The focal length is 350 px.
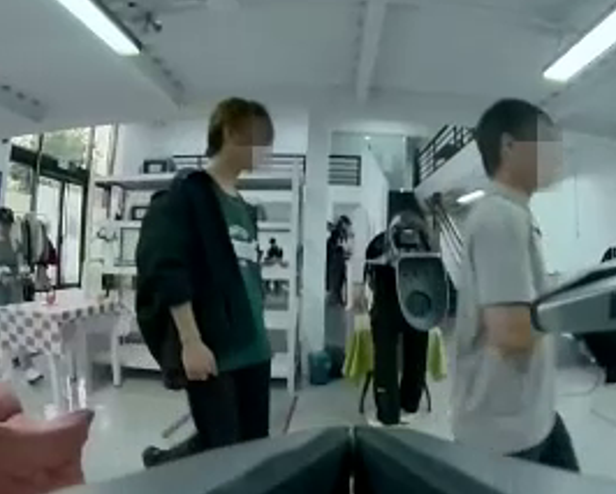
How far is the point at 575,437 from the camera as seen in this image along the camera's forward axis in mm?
1680

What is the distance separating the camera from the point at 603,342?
21.4 cm

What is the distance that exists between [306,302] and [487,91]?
8.700ft

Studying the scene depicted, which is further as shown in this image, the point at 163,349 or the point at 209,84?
the point at 209,84

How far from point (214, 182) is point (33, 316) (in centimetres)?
182.9

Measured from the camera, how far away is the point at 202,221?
110.0 centimetres

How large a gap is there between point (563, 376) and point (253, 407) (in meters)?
3.065

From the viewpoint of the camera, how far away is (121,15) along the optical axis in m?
2.049

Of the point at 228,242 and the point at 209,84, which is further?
the point at 209,84

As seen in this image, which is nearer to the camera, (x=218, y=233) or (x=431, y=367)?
(x=218, y=233)

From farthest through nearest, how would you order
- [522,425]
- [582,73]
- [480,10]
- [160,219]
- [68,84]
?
[68,84], [582,73], [480,10], [160,219], [522,425]

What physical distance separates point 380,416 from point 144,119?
354.8cm

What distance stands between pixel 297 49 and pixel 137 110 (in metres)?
1.877

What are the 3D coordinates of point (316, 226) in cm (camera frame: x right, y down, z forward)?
(7.2, -19.3, 320.7)

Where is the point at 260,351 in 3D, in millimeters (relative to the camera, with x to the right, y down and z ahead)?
(-177, 379, 1243)

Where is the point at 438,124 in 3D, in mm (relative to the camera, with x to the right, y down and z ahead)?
(1260, -1221, 3177)

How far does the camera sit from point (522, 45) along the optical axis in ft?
6.992

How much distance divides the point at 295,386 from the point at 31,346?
79.45 inches

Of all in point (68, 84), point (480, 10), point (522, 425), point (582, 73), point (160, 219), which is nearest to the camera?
point (522, 425)

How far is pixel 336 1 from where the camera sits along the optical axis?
1.989 meters

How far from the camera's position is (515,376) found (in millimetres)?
704

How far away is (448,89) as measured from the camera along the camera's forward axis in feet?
9.906

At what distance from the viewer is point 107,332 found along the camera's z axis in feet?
9.524
